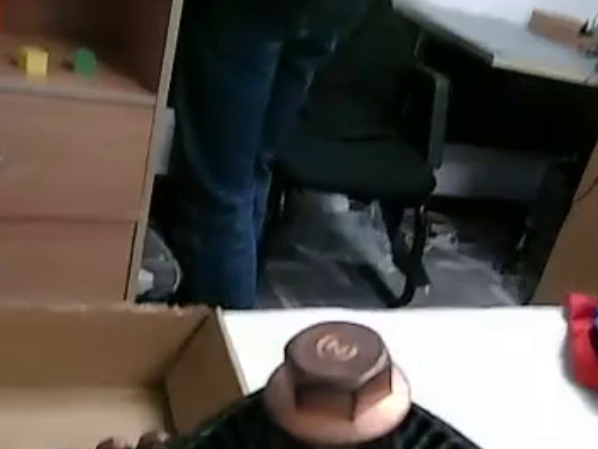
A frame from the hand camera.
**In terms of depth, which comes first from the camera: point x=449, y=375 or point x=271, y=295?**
point x=449, y=375

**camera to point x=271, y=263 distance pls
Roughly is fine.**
approximately 7 feet

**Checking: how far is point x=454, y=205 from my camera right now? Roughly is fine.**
approximately 9 feet

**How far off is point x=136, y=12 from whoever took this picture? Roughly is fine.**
approximately 5 feet

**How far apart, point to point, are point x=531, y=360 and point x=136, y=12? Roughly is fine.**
approximately 4 feet

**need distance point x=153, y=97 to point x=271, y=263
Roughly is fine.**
approximately 3 feet

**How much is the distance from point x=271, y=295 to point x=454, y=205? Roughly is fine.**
approximately 3 feet

